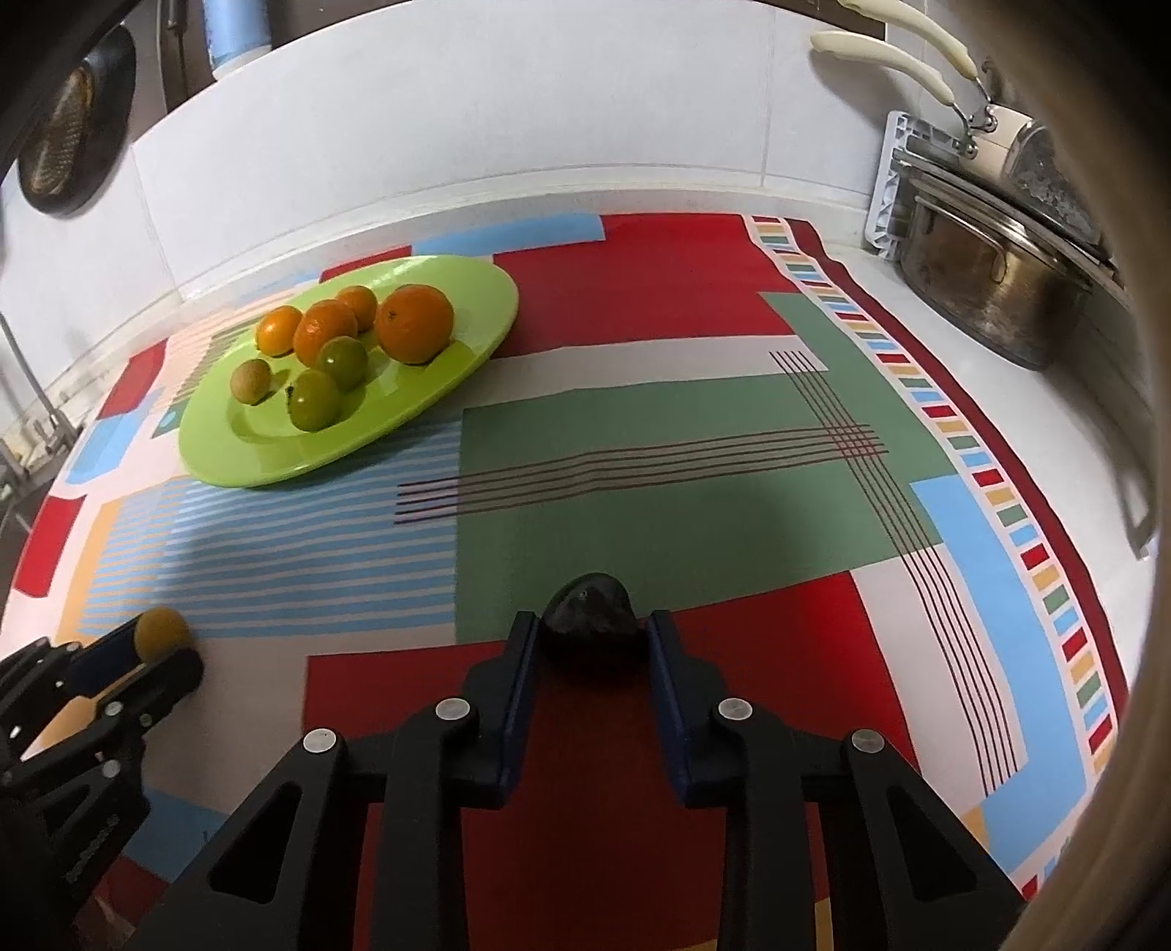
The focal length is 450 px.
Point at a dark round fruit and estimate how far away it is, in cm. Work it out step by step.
Position in the image: (591, 635)
Edges: (570, 582), (607, 677)
Size in pixels = √((607 − 570)² + (677 − 582)²) = 102 px
Actual size ≈ 2.6 cm
Depth = focal length × actual size / size in pixels = 450 × 2.6 / 102 = 11.5 cm
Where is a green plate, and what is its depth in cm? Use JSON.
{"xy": [229, 444], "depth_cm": 17.3}
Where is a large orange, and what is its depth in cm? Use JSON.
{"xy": [416, 318], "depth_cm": 18.6}
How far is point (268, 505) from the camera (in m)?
0.16
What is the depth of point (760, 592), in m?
0.14
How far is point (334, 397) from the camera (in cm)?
17.6
